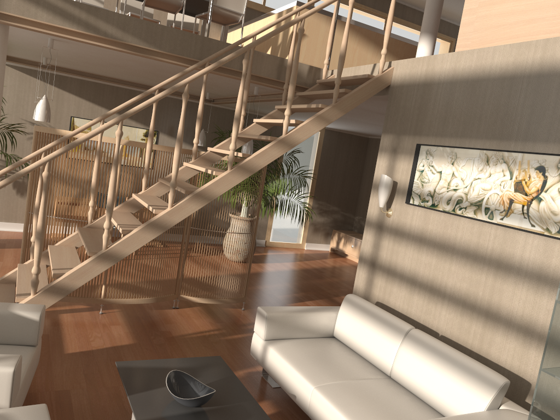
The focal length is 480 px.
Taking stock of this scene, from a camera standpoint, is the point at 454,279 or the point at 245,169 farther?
the point at 245,169

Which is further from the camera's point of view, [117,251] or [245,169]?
[245,169]

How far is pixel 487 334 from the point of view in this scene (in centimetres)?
318

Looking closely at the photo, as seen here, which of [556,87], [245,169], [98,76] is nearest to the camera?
[556,87]

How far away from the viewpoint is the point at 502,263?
313cm

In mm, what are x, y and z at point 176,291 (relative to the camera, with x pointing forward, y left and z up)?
(4987, 1066, -835)

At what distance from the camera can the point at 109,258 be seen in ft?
11.2

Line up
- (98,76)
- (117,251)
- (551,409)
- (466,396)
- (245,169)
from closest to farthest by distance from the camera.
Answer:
(551,409)
(466,396)
(117,251)
(245,169)
(98,76)

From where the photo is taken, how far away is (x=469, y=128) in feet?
11.4

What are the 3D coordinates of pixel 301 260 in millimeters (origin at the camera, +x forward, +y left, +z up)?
(8463, -367, -873)

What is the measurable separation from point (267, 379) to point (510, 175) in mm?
2292

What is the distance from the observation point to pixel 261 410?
2.73m

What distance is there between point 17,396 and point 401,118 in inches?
132

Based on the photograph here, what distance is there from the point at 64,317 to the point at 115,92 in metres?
4.25

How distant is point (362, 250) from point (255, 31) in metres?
2.29

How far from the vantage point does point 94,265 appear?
133 inches

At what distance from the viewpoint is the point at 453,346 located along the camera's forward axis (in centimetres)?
341

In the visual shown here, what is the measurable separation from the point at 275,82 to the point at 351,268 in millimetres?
4399

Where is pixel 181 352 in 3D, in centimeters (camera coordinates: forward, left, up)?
(400, 81, -118)

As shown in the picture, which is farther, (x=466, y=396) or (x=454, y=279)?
(x=454, y=279)

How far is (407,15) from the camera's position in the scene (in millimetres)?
9735

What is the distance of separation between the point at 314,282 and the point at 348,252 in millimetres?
2270

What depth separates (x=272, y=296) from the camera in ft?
19.7
